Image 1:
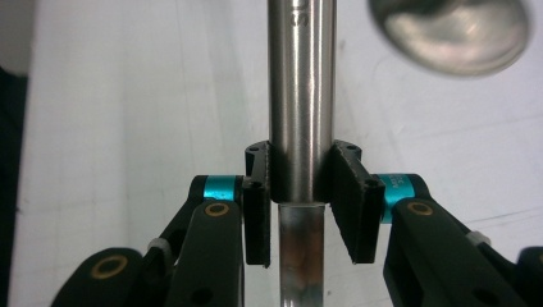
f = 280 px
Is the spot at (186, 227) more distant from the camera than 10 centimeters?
no
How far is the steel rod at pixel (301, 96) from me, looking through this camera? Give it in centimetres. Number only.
9.0
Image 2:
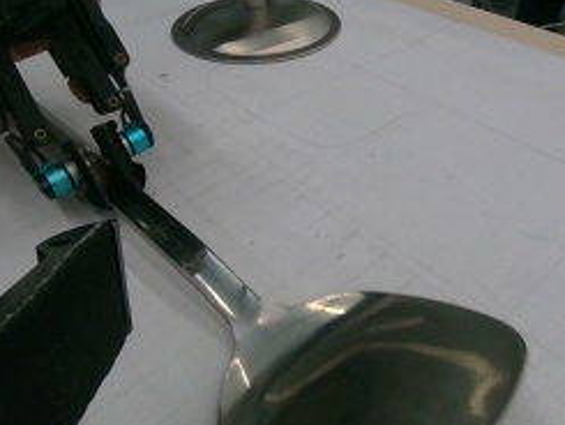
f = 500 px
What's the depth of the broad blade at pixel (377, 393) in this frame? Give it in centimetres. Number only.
17.5
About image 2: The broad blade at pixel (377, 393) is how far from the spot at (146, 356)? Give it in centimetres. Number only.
9.1
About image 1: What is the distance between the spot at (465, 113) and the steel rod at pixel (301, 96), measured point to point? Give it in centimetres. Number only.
19.4
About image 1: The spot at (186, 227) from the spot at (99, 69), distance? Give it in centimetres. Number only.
21.4
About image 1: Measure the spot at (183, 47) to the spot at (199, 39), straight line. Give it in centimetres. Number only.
1.5
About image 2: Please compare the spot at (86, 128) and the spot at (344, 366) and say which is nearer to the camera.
spot at (344, 366)
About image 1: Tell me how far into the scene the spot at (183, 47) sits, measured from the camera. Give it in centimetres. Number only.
23.5
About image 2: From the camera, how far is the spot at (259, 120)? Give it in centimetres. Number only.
32.5
